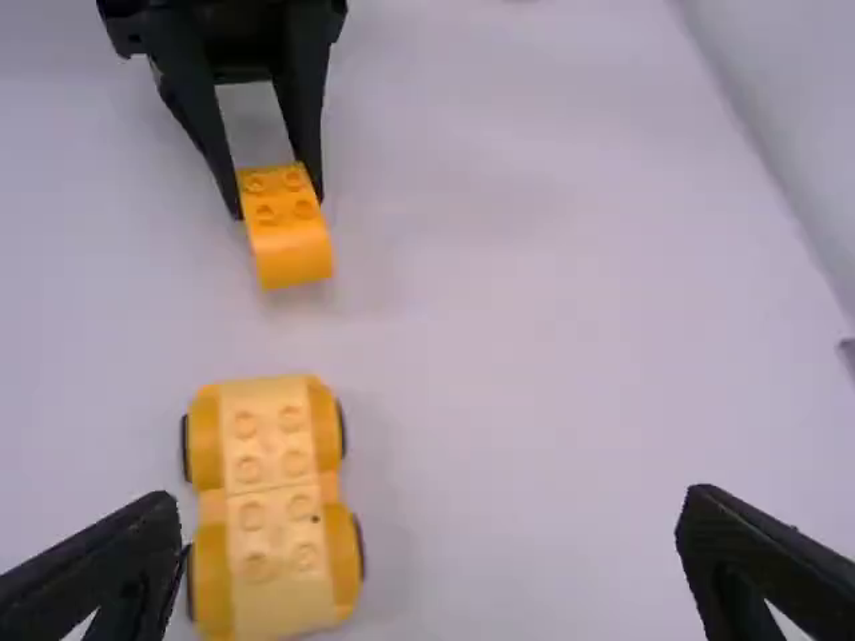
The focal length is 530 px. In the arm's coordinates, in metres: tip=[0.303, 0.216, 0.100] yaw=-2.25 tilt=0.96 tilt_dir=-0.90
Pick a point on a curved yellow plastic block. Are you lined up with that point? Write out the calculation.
Curved yellow plastic block: at (286, 226)
Going straight down, the gripper lands at: (345, 555)
Gap right in the image ~ -0.035 m
Gap up in the image ~ 0.123 m
Image right, in the arm's axes = (cos(yaw), sin(yaw)) = (cos(-2.25), sin(-2.25)) = (-0.628, -0.778)
Image up, in the arm's axes = (-sin(yaw), cos(yaw)) = (0.778, -0.628)
Move = gap right * image right + gap up * image up = -0.035 * (-0.628, -0.778) + 0.123 * (0.778, -0.628) = (0.118, -0.050) m
Goal = tip + move = (0.303, 0.216) + (0.118, -0.050) = (0.421, 0.166) m
Distance to move = sqrt(0.118**2 + (-0.050)**2) = 0.128 m
Lined up (within 0.02 m)? 0.128 >= 0.02, so no
